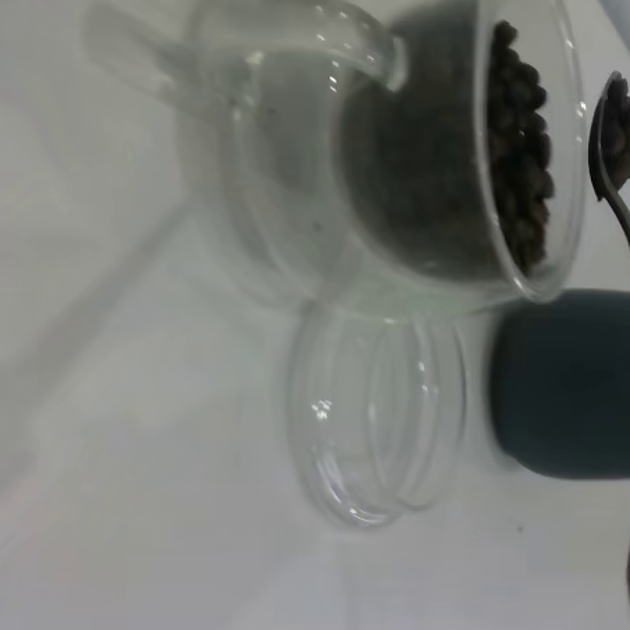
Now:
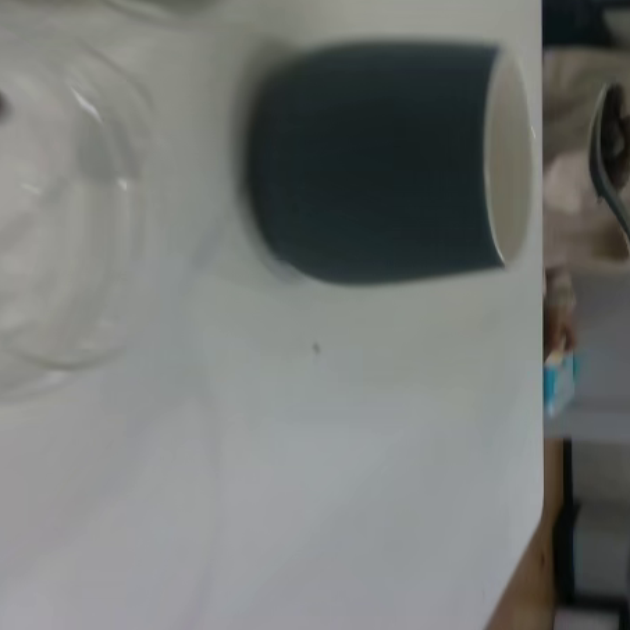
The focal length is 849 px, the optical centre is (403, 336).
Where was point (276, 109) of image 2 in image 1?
[517, 340]
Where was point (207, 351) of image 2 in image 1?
[455, 519]
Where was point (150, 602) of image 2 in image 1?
out of view
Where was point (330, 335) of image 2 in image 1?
[530, 522]
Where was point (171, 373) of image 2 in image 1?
[434, 533]
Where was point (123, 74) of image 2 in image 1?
[432, 314]
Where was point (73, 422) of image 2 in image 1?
[380, 558]
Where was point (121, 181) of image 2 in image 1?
[423, 387]
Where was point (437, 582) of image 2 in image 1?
out of view
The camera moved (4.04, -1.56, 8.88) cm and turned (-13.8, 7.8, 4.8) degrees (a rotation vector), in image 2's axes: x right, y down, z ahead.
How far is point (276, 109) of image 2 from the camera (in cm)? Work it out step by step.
Same point in image 1: (517, 340)
Lens distortion: small
Without the rotation = (517, 340) rotated by (13.8, -7.8, -4.8) degrees = (393, 128)
Shift in x = 393 - 276 = 117 px
Pixels from centre = 393 - 403 = -10 px
Depth = (focal length · move right - pixels from centre · move ahead) / shift = (849 · 4.04 - (-10) · 8.88) / 117 = (3429.96 - (-88.8)) / 117 = 3518.76 / 117 = 30.1 cm
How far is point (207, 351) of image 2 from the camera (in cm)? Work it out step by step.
Same point in image 1: (455, 519)
Lens distortion: small
Without the rotation = (455, 519) rotated by (13.8, -7.8, -4.8) degrees = (345, 312)
Shift in x = 345 - 207 = 138 px
Pixels from centre = 345 - 403 = -58 px
Depth = (focal length · move right - pixels from centre · move ahead) / shift = (849 · 4.04 - (-58) · 8.88) / 138 = (3429.96 - (-515.04)) / 138 = 3945 / 138 = 28.6 cm
